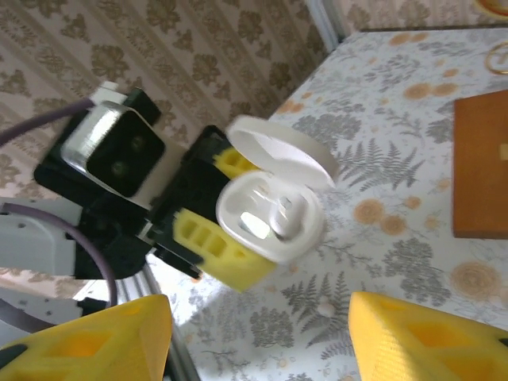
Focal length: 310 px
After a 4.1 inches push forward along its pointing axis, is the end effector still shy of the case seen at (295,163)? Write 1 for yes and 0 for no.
0
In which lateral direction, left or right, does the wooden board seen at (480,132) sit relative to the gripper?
right
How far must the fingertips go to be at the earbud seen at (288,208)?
about 6.2 centimeters
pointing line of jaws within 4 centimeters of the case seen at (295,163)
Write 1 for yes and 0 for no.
1
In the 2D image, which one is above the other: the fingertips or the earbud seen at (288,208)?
the earbud seen at (288,208)
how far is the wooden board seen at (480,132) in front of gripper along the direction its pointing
about 30.8 centimeters
